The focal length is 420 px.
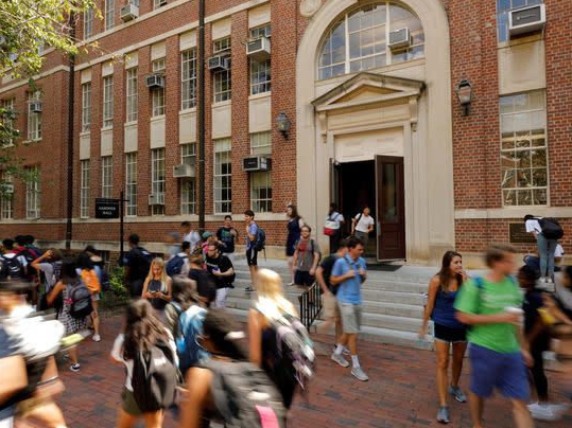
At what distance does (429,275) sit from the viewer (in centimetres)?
974

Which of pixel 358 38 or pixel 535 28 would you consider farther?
pixel 358 38

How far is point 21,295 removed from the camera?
3.18 meters

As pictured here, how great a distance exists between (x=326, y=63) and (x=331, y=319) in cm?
892

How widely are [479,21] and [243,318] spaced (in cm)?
917

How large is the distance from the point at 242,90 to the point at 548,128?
28.9ft

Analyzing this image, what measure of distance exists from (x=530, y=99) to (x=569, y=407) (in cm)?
757

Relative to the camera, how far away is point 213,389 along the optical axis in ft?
7.30

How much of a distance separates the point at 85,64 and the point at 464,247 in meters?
17.3

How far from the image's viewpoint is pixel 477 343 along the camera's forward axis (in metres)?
3.95

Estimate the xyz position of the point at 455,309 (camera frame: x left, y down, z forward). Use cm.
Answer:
(-170, 97, 434)

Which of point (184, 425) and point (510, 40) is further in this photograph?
point (510, 40)

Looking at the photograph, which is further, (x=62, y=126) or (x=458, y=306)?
(x=62, y=126)

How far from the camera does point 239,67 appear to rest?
558 inches

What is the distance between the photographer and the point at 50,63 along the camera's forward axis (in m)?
19.2

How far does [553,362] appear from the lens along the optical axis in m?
6.43

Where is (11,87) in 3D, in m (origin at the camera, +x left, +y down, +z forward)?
(14.41, -6.64, 20.75)

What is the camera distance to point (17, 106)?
20.6 meters

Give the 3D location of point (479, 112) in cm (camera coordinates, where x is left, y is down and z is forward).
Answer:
(-470, -249, 1054)

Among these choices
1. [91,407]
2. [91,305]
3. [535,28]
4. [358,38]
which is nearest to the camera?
[91,407]

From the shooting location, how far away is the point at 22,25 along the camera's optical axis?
9.14 m

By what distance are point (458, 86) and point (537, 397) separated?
7632 mm

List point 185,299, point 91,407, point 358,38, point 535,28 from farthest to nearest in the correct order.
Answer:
point 358,38 > point 535,28 > point 91,407 > point 185,299
